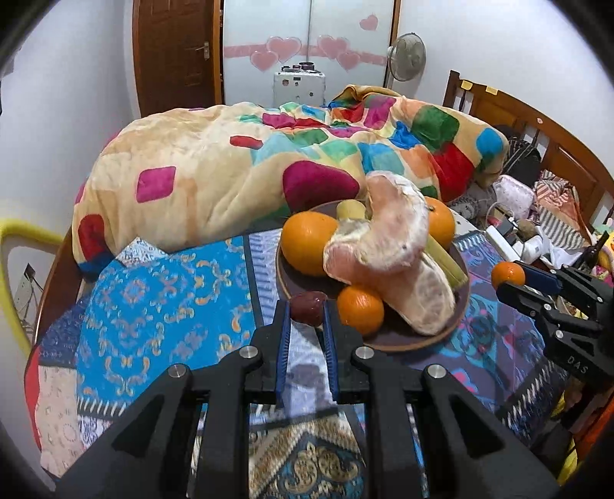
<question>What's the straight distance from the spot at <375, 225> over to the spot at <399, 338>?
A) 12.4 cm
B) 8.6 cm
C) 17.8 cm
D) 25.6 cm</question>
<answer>B) 8.6 cm</answer>
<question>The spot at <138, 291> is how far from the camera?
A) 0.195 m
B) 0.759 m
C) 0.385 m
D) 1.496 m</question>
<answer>A) 0.195 m</answer>
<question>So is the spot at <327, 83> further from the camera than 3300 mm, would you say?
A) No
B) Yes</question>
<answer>A) No</answer>
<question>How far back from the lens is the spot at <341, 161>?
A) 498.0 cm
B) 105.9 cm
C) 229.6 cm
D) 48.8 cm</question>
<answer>D) 48.8 cm</answer>
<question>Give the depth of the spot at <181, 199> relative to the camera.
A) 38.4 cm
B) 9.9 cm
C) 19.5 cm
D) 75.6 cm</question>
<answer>A) 38.4 cm</answer>
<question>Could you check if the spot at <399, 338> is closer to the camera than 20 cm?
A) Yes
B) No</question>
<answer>A) Yes</answer>
